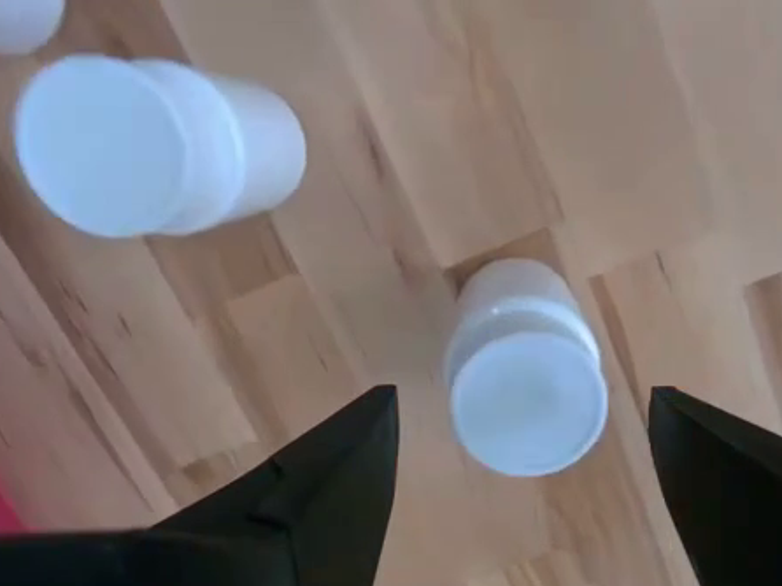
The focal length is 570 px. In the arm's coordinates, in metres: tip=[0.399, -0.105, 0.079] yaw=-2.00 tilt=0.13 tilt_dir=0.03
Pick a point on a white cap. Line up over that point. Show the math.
White cap: at (100, 127)
Spot straight below the gripper: (527, 376)
Offset right in the picture ~ -0.085 m
Offset up in the picture ~ 0.051 m
Picture right, in the arm's axes = (cos(yaw), sin(yaw)) = (cos(-2.00), sin(-2.00)) = (-0.416, -0.909)
Picture up, in the arm's axes = (-sin(yaw), cos(yaw)) = (0.909, -0.416)
Move = offset right * picture right + offset up * picture up = -0.085 * (-0.416, -0.909) + 0.051 * (0.909, -0.416) = (0.082, 0.056) m
New position = tip + move = (0.399, -0.105) + (0.082, 0.056) = (0.481, -0.049) m
Length of the move = sqrt(0.082**2 + 0.056**2) = 0.099 m
Lined up before moving (within 0.02 m)? 0.099 >= 0.02, so no
